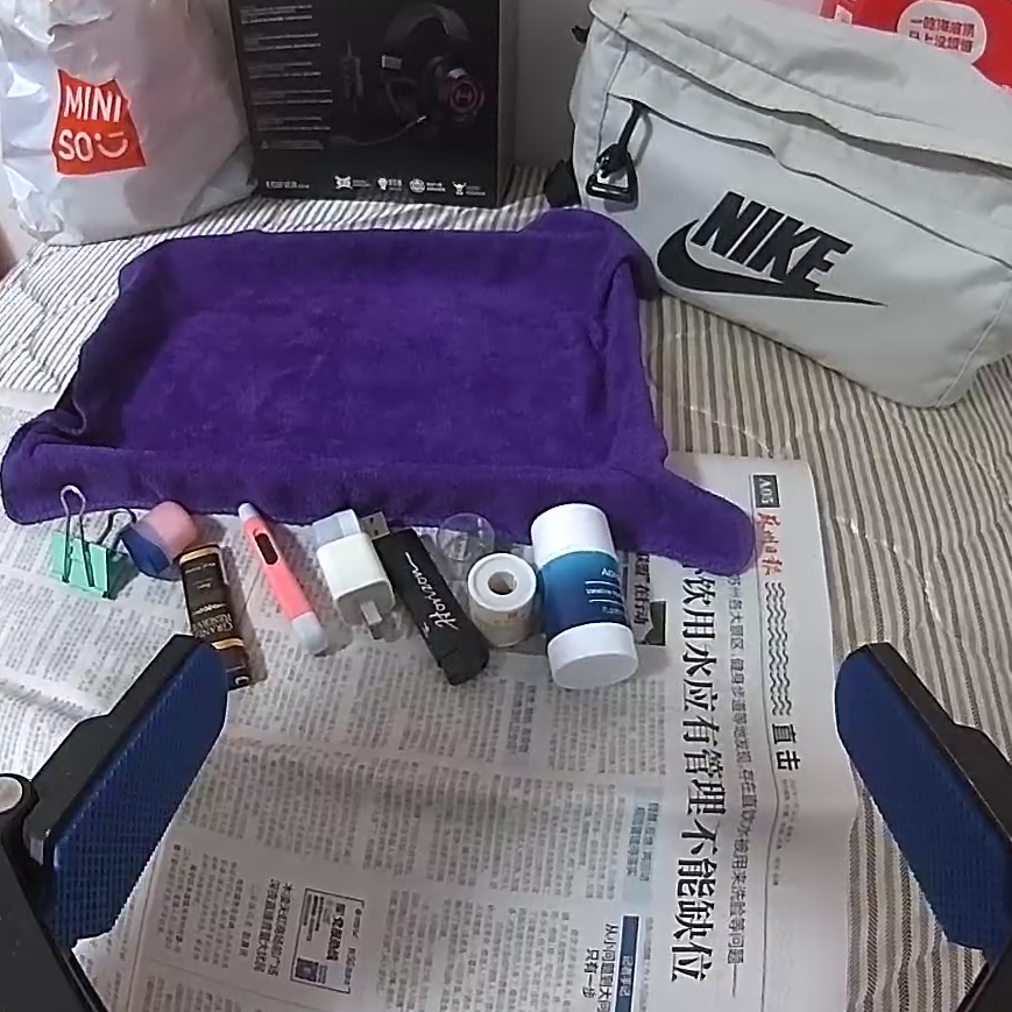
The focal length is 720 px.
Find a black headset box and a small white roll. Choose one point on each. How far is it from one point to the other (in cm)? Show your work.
Black headset box: pixel (373, 37), depth ~ 45.3 cm
Small white roll: pixel (502, 584), depth ~ 30.7 cm
Gap across the image ~ 36.8 cm
Depth gap = 45.3 - 30.7 = 14.6 cm
Total distance = sqrt(gap across the image**2 + depth gap**2) = sqrt(36.8**2 + 14.6**2) = 39.6 cm
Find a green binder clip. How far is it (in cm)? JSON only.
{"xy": [94, 568], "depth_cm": 30.6}
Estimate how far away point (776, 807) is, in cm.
25.1
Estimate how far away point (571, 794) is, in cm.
25.6
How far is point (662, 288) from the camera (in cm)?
47.1
